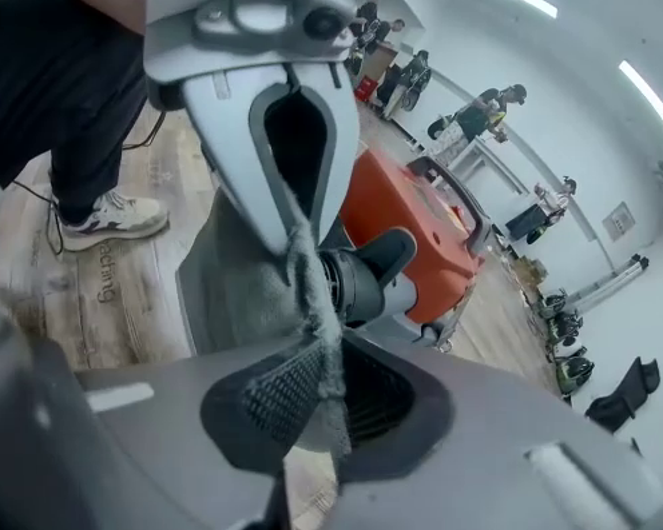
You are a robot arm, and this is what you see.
sensor-to-pixel (341,131) distance: 10.2cm
proximity winner pixel (377,251) vs pixel (316,236): Pixel (316,236)
pixel (258,199) or pixel (158,215) in front: Pixel (258,199)
distance from camera to pixel (512,275): 225.7cm
pixel (463,64) camera range: 232.9cm
